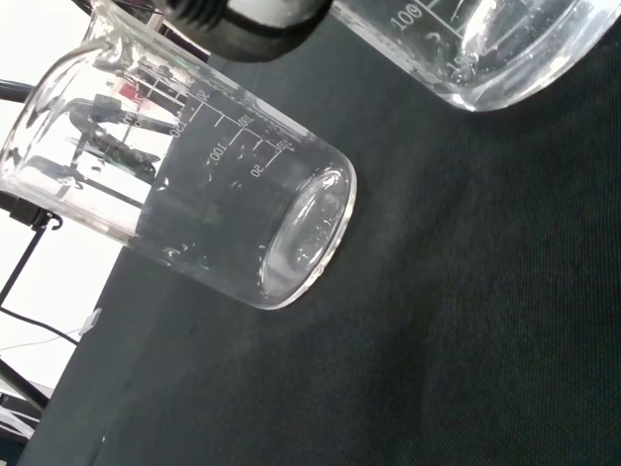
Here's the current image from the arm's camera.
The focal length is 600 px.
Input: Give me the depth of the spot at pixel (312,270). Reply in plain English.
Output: It's 19.7 centimeters away.
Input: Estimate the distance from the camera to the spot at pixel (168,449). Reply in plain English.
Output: 23.2 centimeters from the camera.
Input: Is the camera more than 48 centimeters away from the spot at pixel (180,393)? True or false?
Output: false
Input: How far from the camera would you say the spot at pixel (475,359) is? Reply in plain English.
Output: 12.0 centimeters from the camera.
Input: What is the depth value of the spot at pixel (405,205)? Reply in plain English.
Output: Its depth is about 17.1 centimeters.
